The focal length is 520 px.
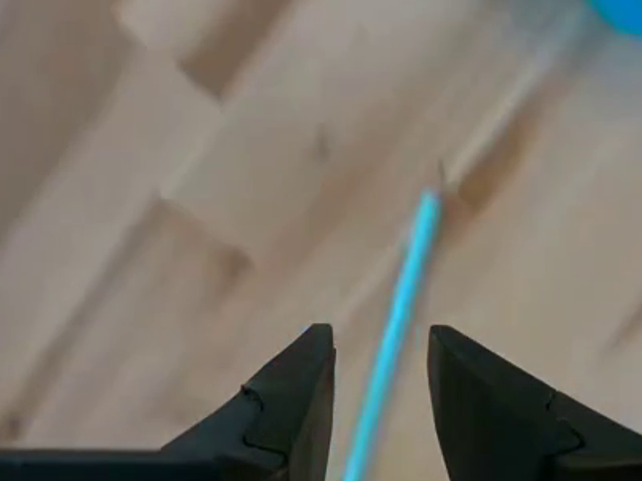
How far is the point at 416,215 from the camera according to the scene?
0.21 metres

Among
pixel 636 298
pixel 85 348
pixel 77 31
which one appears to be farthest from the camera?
pixel 636 298

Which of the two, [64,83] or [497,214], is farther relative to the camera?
[497,214]

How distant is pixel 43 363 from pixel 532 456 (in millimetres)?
197

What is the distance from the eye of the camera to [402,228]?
20.9 cm

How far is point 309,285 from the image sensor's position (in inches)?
8.22

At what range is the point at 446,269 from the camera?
0.702ft

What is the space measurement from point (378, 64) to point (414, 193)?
0.05 m

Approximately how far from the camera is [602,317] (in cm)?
22.6

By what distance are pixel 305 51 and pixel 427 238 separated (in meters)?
0.09

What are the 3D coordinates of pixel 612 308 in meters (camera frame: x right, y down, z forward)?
(0.132, 0.031, 0.225)

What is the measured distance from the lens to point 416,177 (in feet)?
0.67

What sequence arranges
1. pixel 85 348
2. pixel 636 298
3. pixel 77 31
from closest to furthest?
pixel 77 31, pixel 85 348, pixel 636 298

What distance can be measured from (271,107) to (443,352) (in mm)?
132

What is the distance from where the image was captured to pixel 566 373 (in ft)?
0.75

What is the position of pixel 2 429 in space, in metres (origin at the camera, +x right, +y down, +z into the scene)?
(-0.126, 0.075, 0.205)

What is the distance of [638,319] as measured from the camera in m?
0.23

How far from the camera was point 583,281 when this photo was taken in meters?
0.22

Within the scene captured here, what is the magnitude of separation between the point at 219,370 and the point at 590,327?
0.17 metres

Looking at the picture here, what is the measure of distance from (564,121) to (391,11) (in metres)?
0.08

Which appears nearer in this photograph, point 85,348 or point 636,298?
point 85,348

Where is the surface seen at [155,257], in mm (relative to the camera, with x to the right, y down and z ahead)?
(-63, 7, 200)
